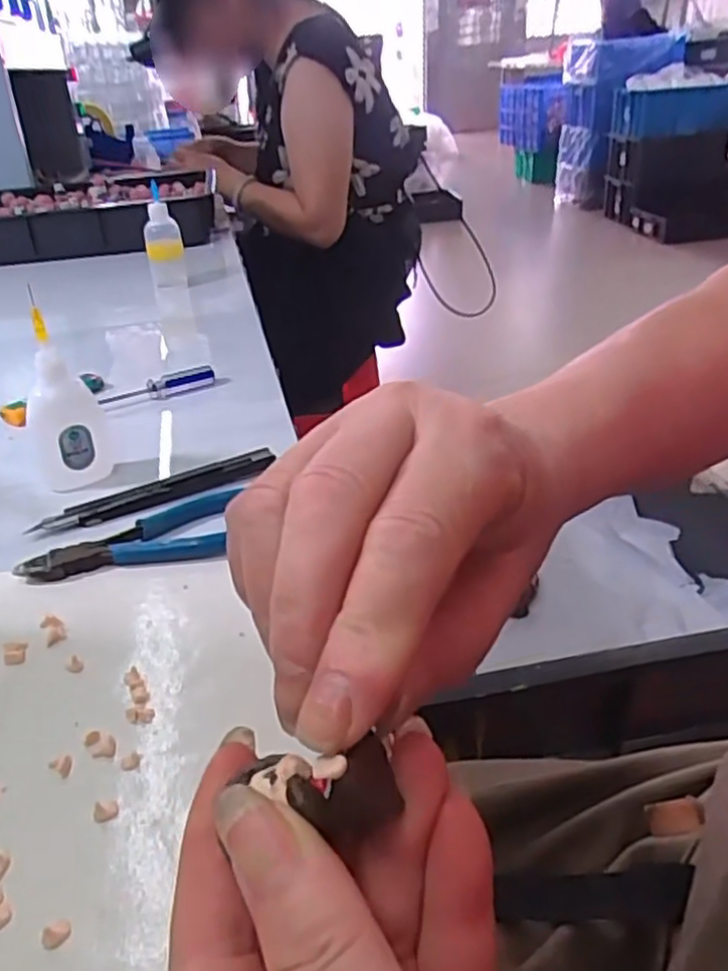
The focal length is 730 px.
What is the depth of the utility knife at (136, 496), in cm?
41.1
